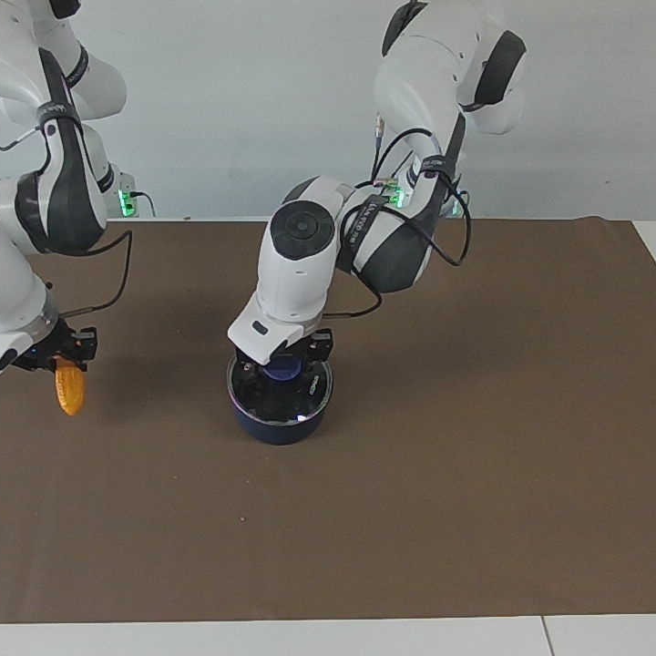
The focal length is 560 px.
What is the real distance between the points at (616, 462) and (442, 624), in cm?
41.5
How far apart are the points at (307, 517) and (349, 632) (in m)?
0.17
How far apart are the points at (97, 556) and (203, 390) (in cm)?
31.3
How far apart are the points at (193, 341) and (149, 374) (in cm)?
10.4
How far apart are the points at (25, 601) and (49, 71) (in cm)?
70.9
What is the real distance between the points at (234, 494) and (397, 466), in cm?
27.1
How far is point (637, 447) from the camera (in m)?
0.95
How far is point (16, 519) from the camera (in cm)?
85.2
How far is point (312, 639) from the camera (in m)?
0.77
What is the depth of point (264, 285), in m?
0.65
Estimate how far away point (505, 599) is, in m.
0.80
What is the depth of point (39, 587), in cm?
79.8
